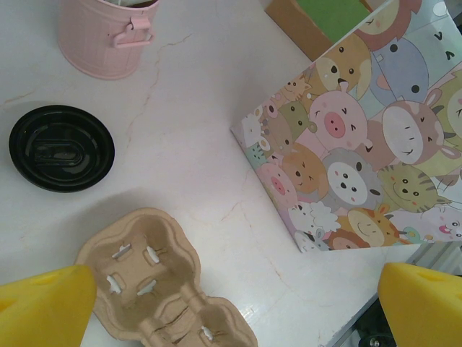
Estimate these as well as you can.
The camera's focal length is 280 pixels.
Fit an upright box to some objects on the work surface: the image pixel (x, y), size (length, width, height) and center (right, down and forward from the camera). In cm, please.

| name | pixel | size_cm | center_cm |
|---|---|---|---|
| black oval dish | [56, 148] | [8.6, 8.5, 2.8] | [-16.6, -2.3, 28.4] |

